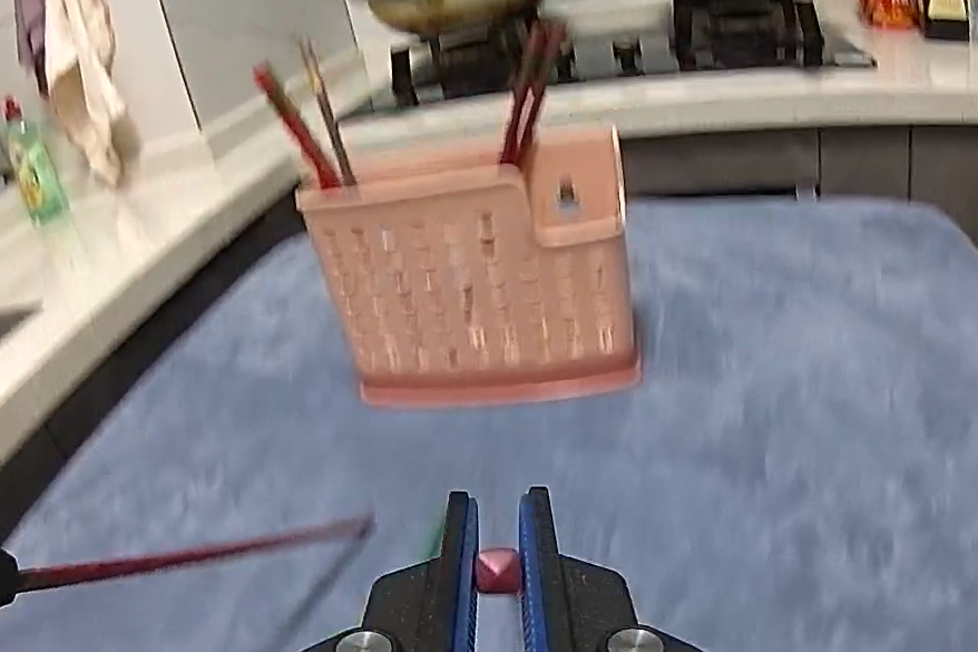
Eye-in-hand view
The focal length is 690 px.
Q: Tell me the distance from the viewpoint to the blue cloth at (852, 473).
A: Approx. 12.7 in
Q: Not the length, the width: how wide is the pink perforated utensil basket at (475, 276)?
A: Approx. 7.0 in
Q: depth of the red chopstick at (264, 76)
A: Approx. 15.6 in
